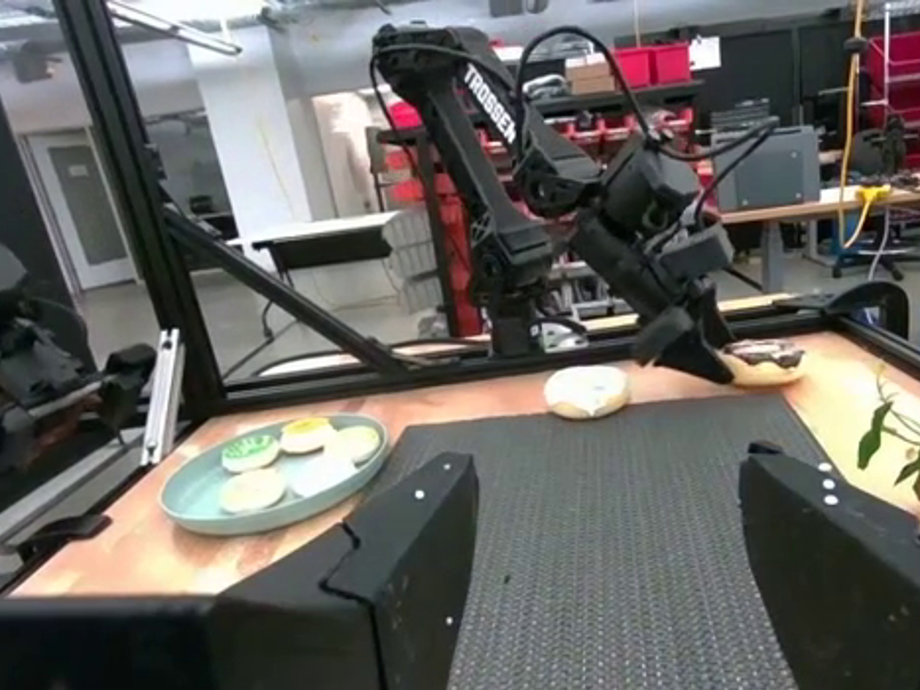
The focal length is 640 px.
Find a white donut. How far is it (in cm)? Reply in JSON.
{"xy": [586, 391], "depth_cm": 58.5}
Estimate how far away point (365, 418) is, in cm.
60.0
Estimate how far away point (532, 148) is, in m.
0.602
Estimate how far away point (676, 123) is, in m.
2.139
